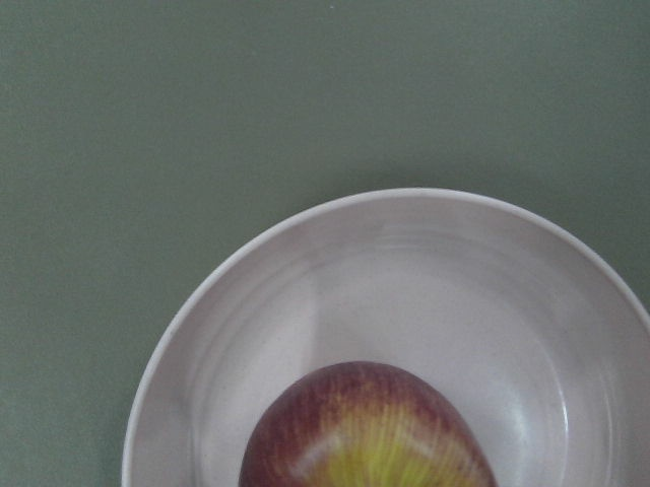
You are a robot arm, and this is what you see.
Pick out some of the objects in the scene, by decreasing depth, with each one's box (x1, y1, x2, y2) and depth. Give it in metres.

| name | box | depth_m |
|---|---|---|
| white bowl | [123, 189, 650, 487] | 0.188 |
| red apple | [239, 362, 496, 487] | 0.124 |

